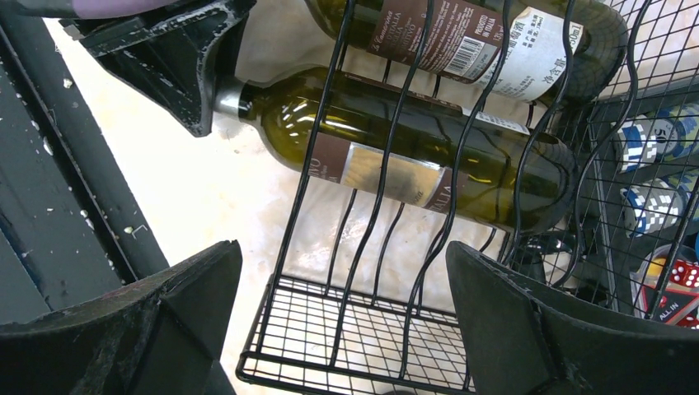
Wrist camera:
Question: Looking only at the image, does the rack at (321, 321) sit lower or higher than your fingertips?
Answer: The rack at (321, 321) is lower in the image.

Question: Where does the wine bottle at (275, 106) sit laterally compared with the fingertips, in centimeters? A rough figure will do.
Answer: Probably 4 cm to the left.

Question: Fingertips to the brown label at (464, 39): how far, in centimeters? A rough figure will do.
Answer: 16 cm.

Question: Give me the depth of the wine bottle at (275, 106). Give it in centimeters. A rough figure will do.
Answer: Estimated at 22 cm.

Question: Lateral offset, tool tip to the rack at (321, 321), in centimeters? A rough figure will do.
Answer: Approximately 2 cm to the left.

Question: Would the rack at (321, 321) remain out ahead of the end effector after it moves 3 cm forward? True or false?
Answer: true

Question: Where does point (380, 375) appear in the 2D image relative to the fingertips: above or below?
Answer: Point (380, 375) appears below the fingertips in the 2D image.

